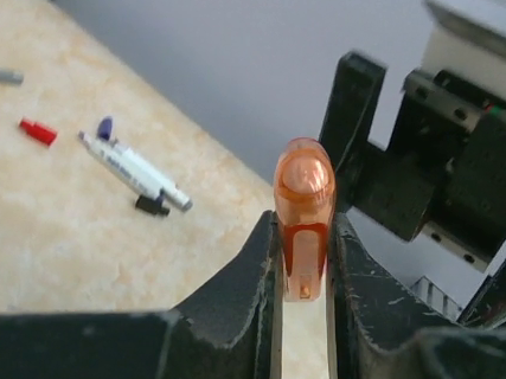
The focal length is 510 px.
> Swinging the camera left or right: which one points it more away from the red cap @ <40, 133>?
right
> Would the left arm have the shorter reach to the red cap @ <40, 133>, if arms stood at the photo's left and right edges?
yes
